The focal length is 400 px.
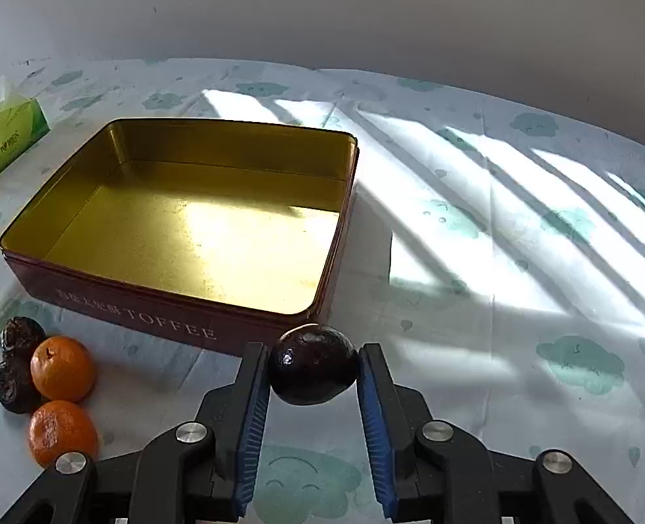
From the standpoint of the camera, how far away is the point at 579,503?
0.051 metres

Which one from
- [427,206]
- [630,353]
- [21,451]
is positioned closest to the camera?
[21,451]

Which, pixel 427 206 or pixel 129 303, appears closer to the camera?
pixel 129 303

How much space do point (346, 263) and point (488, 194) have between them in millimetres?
155

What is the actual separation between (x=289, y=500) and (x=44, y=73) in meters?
0.842

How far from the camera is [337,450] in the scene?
19.5cm

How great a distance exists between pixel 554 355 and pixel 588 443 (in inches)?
2.50

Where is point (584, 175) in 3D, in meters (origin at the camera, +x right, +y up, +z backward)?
(0.286, 0.092, -0.367)

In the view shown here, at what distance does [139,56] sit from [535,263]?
828mm

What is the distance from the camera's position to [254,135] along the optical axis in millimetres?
325

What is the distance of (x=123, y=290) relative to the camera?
0.671ft

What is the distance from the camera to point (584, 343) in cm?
23.3

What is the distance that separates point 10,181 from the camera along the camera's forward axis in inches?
13.97

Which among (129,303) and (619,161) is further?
(619,161)

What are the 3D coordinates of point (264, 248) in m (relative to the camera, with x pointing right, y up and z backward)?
(-0.042, 0.009, -0.290)

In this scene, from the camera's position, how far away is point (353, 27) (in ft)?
1.872

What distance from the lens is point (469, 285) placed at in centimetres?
26.9

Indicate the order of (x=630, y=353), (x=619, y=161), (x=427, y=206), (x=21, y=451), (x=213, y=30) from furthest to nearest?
(x=213, y=30)
(x=619, y=161)
(x=427, y=206)
(x=630, y=353)
(x=21, y=451)

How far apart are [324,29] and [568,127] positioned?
0.408 meters

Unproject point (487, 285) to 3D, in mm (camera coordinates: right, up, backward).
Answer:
(116, -17, -268)

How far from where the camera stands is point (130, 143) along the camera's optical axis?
1.144ft

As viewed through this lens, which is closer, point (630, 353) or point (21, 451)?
point (21, 451)

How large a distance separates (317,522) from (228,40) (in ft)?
2.410
